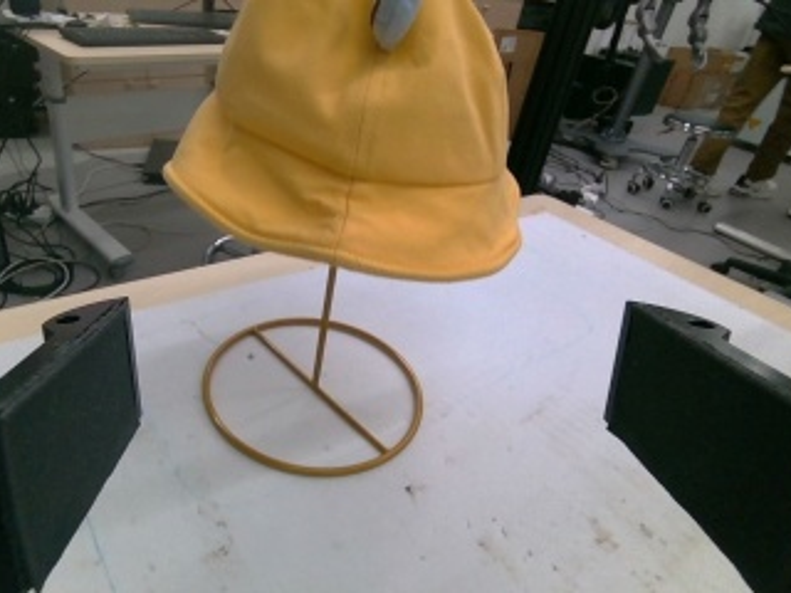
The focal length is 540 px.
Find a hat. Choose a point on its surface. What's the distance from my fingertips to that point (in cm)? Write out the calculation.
Where the fingertips would meet: pixel (364, 331), depth ≈ 11.4 cm
Hat: pixel (339, 161), depth ≈ 21.5 cm
Forward = object depth - fingertip depth = 21.5 - 11.4 = 10.1 cm
Right of the fingertips ≈ -0.1 cm
Down from the fingertips ≈ -6.1 cm
Straight-line distance = √(forward² + right² + down²) = √(10.1² + (-0.1)² + (-6.1)²) = 11.8 cm
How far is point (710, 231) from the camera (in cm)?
253.1
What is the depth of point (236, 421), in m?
0.36
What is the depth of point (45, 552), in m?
0.06
